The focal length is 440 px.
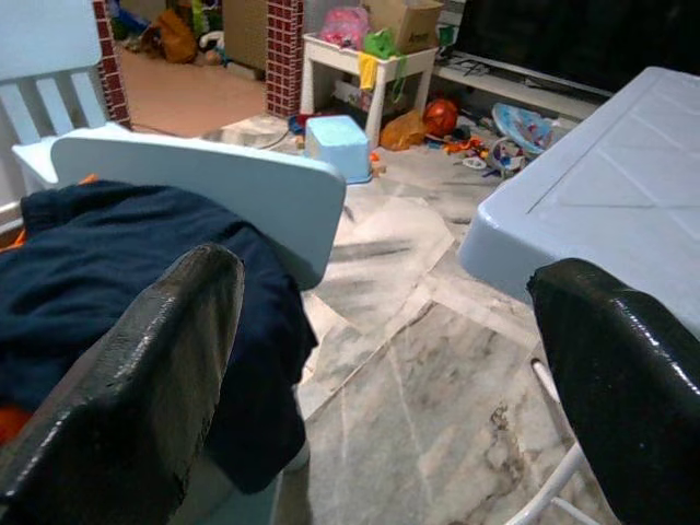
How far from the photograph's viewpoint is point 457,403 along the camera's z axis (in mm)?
1048

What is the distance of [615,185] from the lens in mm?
363

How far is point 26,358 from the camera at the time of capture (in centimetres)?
27.9

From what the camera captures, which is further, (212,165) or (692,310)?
(212,165)

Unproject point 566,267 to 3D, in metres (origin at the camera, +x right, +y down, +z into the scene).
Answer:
(0.045, 0.002, 0.092)

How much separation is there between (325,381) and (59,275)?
0.762 metres

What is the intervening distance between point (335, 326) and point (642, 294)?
1130 mm

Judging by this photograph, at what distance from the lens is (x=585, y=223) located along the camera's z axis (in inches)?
11.93

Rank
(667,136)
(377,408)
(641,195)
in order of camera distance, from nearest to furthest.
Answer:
(641,195), (667,136), (377,408)

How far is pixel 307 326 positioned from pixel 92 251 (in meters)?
0.225

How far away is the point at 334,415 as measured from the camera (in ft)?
3.229

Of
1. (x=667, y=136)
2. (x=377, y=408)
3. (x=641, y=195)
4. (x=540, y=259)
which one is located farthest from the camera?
(x=377, y=408)

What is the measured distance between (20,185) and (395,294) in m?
1.142

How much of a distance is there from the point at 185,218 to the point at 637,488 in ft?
1.627

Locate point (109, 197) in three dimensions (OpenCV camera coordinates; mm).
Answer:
(-272, -68, 496)

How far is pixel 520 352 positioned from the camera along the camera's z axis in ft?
3.916

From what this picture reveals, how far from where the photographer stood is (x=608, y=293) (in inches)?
2.99

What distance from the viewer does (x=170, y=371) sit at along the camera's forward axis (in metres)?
0.064

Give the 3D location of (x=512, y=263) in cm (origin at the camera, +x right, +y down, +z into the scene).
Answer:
(10.6, 0.3, 28.8)

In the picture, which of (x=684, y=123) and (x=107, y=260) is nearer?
(x=107, y=260)

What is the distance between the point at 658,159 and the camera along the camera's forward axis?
0.431 meters

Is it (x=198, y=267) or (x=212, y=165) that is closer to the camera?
(x=198, y=267)

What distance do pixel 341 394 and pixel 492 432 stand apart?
35.4cm
